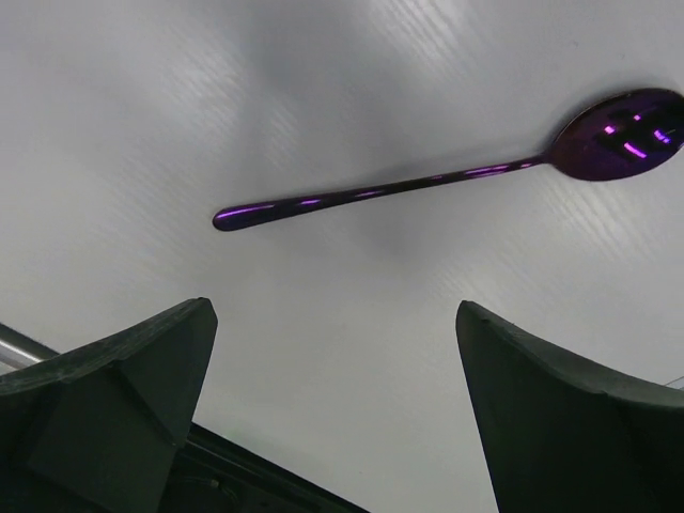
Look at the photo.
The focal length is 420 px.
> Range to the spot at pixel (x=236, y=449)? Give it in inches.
I'd estimate 12.1 in.
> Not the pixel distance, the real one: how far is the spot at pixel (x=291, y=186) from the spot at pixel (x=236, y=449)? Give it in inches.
Around 8.4 in.
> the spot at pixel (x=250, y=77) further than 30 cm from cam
Nope
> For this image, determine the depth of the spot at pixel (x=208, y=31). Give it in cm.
It's roughly 16.1 cm from the lens.
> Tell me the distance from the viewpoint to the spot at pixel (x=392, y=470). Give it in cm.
That's 32.2 cm.
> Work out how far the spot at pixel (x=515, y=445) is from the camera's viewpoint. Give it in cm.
Looks like 9.6 cm.
